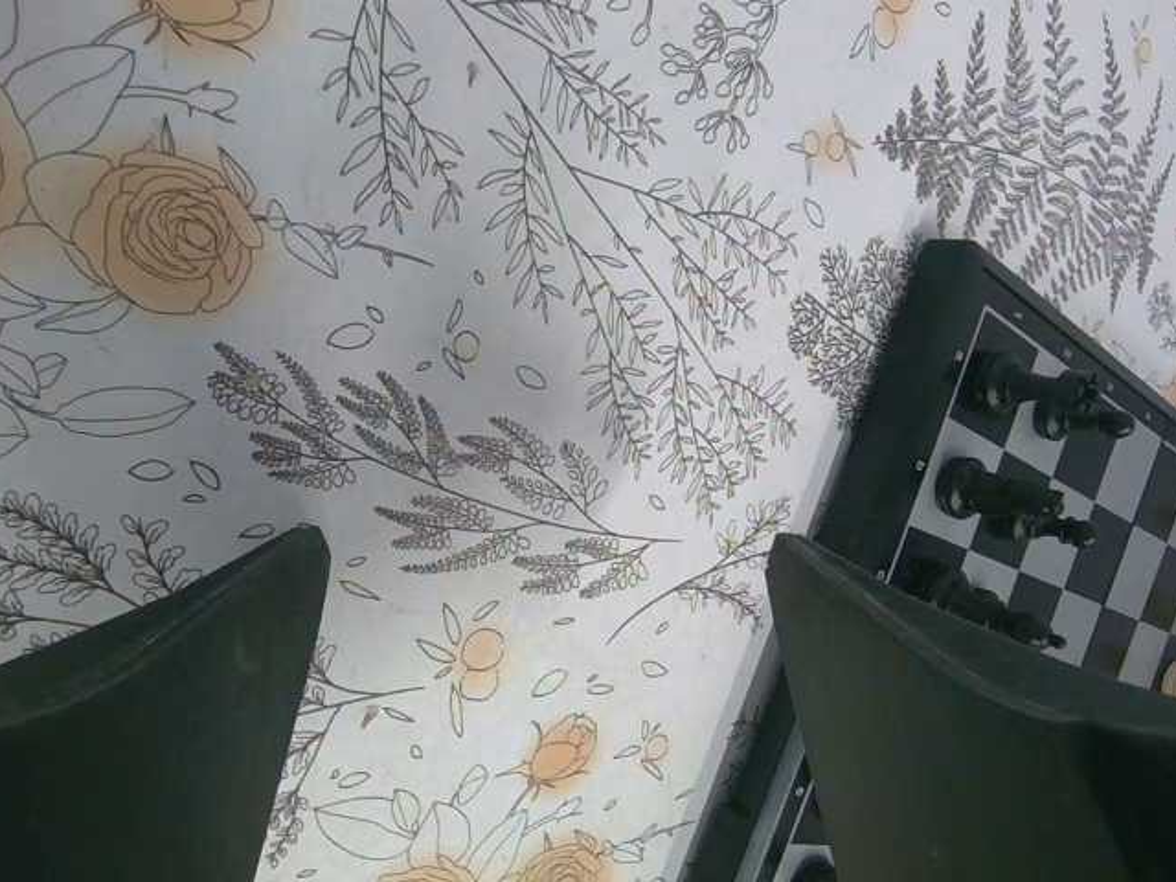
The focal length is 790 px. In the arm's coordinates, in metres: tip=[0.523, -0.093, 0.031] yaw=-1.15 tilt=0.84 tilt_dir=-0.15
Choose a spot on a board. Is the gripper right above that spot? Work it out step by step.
Board: pixel (1158, 482)
Spot straight below the gripper: (489, 517)
Error right in the picture ~ 0.265 m
Error up in the picture ~ -0.021 m (as if seen from straight overhead; perspective puts the point's pixel above the landing spot)
Picture right, in the arm's axes = (cos(yaw), sin(yaw)) = (cos(-1.15), sin(-1.15)) = (0.408, -0.913)
Picture up, in the arm's axes = (-sin(yaw), cos(yaw)) = (0.913, 0.408)
Move = error right * picture right + error up * picture up = 0.265 * (0.408, -0.913) + (-0.021) * (0.913, 0.408) = (0.089, -0.251) m
New position = tip + move = (0.523, -0.093) + (0.089, -0.251) = (0.612, -0.344) m
Distance to move = sqrt(0.089**2 + (-0.251)**2) = 0.266 m
Lined up (within 0.02 m)? 0.266 >= 0.02, so no
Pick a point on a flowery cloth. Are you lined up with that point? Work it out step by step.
Flowery cloth: pixel (421, 274)
Spot straight below the gripper: (489, 517)
Error right in the picture ~ -0.013 m
Error up in the picture ~ 0.051 m
Picture right, in the arm's axes = (cos(yaw), sin(yaw)) = (cos(-1.15), sin(-1.15)) = (0.408, -0.913)
Picture up, in the arm's axes = (-sin(yaw), cos(yaw)) = (0.913, 0.408)
Move = error right * picture right + error up * picture up = -0.013 * (0.408, -0.913) + 0.051 * (0.913, 0.408) = (0.041, 0.033) m
New position = tip + move = (0.523, -0.093) + (0.041, 0.033) = (0.564, -0.060) m
Distance to move = sqrt(0.041**2 + 0.033**2) = 0.053 m
Lined up (within 0.02 m)? 0.053 >= 0.02, so no
